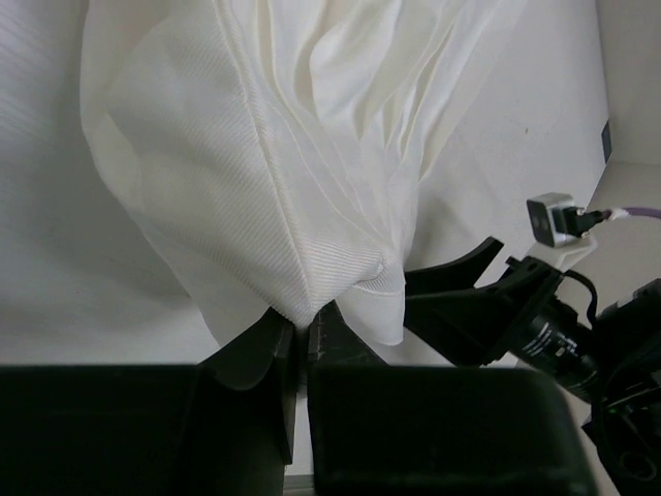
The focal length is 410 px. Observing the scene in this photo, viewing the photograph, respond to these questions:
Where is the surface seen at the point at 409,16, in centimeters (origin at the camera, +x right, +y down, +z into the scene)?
(6.2, -16.8, 28.6)

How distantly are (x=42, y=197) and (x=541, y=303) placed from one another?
1.018 feet

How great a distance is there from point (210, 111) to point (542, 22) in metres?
0.496

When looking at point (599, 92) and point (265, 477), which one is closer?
point (265, 477)

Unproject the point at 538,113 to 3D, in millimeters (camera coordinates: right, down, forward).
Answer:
(281, -181, 523)

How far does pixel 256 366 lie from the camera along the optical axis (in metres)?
0.079

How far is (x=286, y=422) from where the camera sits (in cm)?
9.2

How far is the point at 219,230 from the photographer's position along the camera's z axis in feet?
0.398

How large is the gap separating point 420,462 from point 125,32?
216 mm

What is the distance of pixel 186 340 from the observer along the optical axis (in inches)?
10.55

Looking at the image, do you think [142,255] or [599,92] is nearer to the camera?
[142,255]

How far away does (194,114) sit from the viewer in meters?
0.129

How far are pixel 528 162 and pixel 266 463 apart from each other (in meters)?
0.574

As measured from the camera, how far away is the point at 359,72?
0.270 m

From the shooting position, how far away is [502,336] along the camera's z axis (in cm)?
29.5

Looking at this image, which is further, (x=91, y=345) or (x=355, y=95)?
(x=355, y=95)

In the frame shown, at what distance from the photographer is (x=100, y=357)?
0.232 m

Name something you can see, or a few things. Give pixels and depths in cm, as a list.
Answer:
- garment [258, 155]: 11.9 cm
